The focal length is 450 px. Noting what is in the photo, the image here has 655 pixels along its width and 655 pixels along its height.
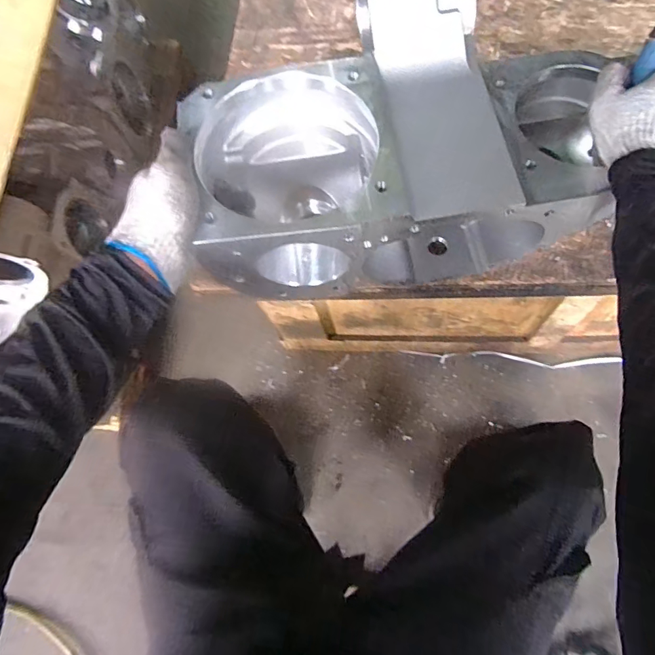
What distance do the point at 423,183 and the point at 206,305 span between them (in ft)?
2.605

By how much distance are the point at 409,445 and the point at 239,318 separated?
1.532 feet

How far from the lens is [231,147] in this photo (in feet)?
1.507

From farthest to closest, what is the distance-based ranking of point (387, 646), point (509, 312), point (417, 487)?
1. point (417, 487)
2. point (509, 312)
3. point (387, 646)

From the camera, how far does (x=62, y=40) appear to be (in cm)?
100.1

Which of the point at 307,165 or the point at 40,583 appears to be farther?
the point at 40,583

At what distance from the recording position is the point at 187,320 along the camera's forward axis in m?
1.097

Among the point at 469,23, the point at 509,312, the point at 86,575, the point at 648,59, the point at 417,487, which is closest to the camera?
the point at 648,59

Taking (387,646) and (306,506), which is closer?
(387,646)

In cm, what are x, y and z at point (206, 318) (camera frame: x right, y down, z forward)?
(-26.9, -2.3, 108.3)

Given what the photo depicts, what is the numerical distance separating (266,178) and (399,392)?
0.587 metres

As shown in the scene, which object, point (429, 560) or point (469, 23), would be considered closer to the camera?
point (469, 23)

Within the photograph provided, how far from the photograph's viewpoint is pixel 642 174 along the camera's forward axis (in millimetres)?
321

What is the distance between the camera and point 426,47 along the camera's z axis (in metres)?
0.408

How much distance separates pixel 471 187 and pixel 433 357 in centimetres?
61.2

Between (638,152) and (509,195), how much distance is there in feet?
0.340

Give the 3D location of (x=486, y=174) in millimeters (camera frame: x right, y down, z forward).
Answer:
(143, -137, 378)

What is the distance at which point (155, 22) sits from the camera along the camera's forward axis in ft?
4.304

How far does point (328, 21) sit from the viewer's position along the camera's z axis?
65.9cm

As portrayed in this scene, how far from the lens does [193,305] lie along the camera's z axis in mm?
1095

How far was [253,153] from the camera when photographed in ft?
1.544

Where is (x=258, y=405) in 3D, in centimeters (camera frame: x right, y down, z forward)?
(-14.1, 16.4, 100.2)

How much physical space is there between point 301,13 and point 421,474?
2.709ft
